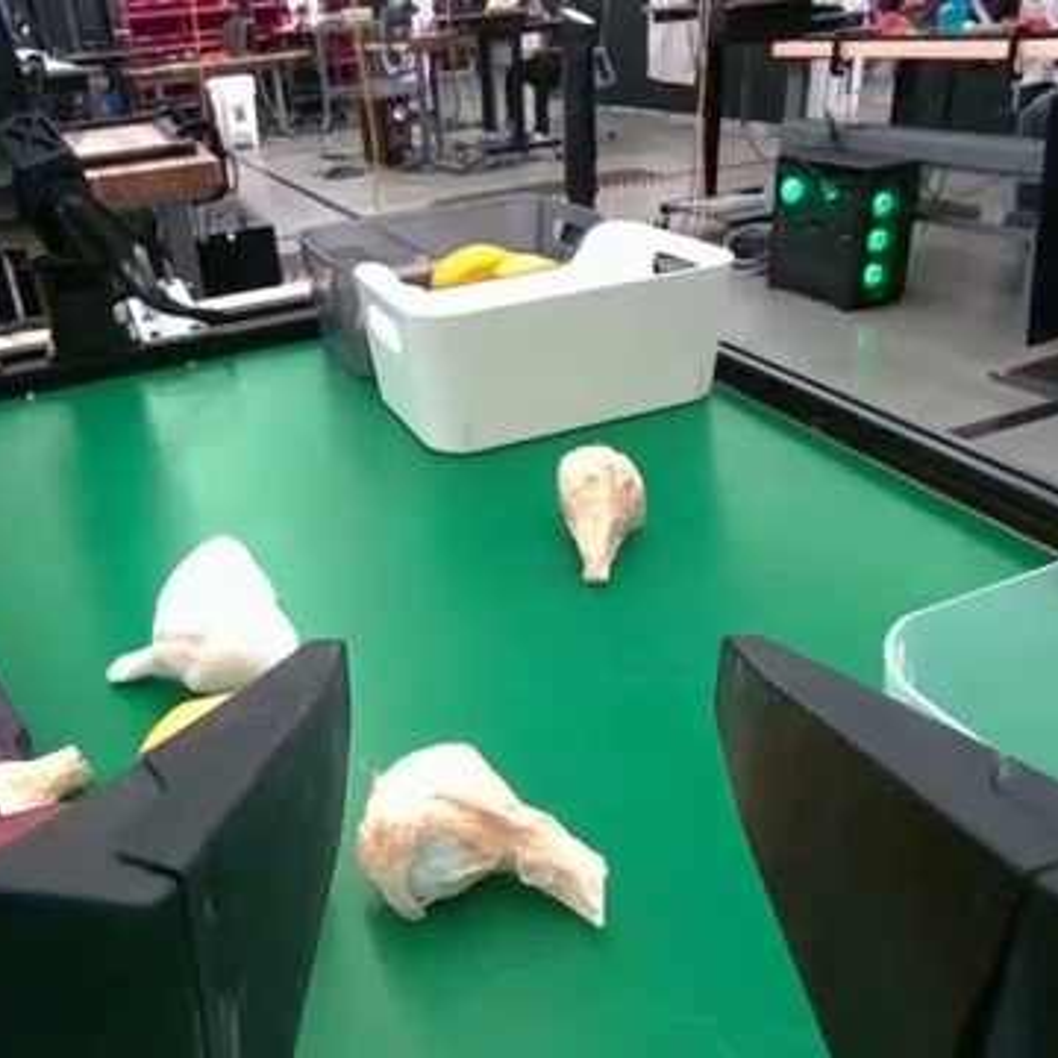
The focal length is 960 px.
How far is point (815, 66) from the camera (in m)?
3.553
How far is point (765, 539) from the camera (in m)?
0.424
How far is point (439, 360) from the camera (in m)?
0.500
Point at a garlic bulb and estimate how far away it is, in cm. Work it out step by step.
Position in the image: (601, 483)
Edge pixels: (565, 521), (645, 502)
Size in pixels = √((645 - 565)² + (521 - 502)²) = 82 px
Physical size ≈ 3.7 cm
Depth = focal length · physical size / size in pixels = 960 · 3.7 / 82 = 43.3 cm
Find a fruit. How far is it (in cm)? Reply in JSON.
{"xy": [483, 254], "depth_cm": 70.0}
